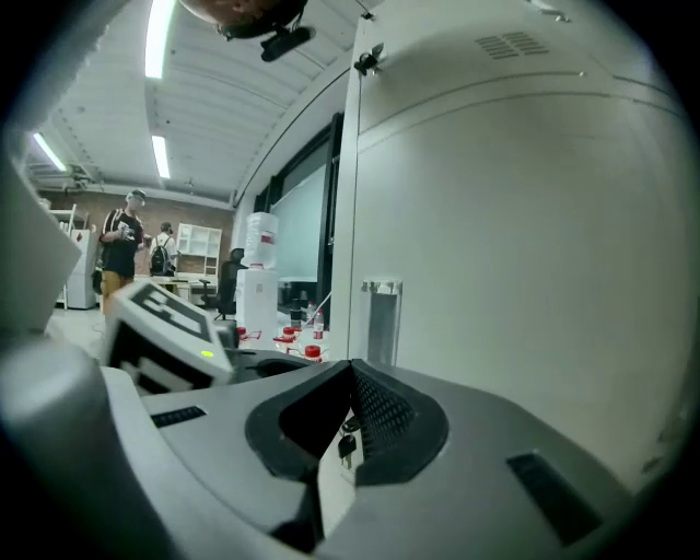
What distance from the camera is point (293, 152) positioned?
196.7 cm

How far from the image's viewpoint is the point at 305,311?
1.504 meters

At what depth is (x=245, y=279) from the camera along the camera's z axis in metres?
1.131

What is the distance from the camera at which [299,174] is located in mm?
2058

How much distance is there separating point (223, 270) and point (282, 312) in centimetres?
91.7

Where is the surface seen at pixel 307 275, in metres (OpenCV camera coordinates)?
(-0.427, -0.039, 1.654)

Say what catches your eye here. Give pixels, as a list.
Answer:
- small key (346, 443)

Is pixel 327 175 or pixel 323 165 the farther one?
pixel 323 165

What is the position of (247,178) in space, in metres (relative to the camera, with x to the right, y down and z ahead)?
(-1.996, -1.958, 2.647)

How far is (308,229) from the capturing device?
1.673m

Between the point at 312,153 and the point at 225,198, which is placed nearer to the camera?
the point at 312,153

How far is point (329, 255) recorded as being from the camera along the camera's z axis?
1307 mm

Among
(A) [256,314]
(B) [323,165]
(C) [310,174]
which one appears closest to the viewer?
(A) [256,314]

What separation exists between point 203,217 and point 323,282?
13.215ft

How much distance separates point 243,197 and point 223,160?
941 millimetres

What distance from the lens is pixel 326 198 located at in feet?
4.218

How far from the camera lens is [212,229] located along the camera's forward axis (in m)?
3.231

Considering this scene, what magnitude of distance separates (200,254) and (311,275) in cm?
349.3
